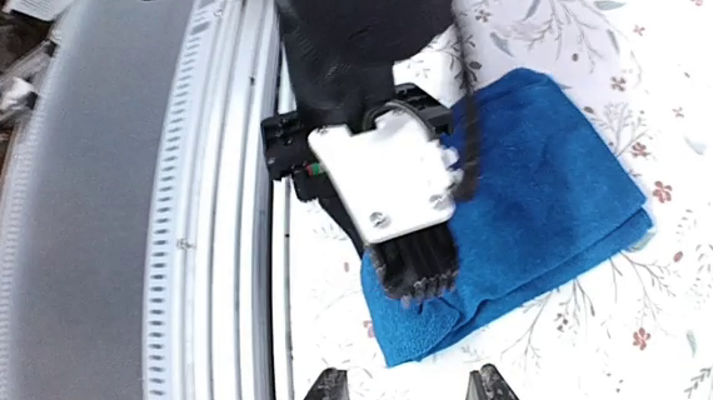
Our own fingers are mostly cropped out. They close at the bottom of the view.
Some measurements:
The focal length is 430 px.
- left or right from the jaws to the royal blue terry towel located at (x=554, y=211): right
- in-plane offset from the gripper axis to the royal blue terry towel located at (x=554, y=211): 10.2 centimeters to the right, then 5.7 centimeters down
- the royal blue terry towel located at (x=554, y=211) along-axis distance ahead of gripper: 17.2 centimeters
